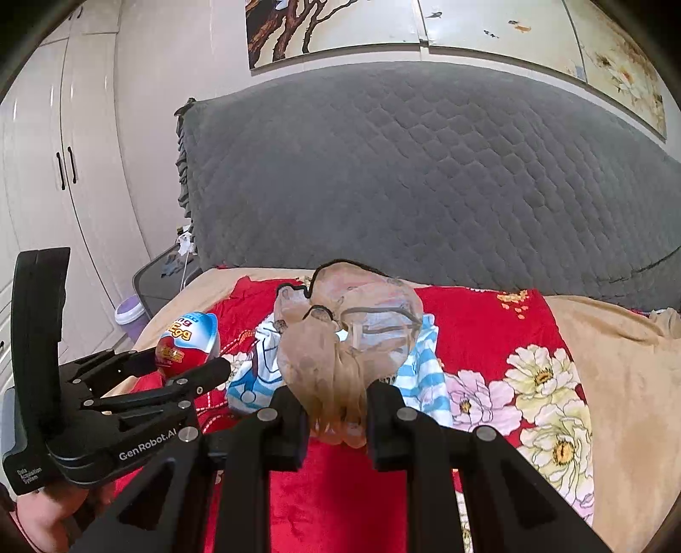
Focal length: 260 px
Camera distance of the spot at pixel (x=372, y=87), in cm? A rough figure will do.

49 cm

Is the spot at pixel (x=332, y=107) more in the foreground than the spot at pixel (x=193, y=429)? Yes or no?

no

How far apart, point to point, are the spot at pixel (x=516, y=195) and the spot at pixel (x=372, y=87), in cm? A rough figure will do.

44 cm

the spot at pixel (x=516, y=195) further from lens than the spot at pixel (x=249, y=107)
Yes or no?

no

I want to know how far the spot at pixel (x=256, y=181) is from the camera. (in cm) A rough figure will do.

68 cm

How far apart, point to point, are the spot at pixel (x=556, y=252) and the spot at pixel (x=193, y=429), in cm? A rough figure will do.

79 cm

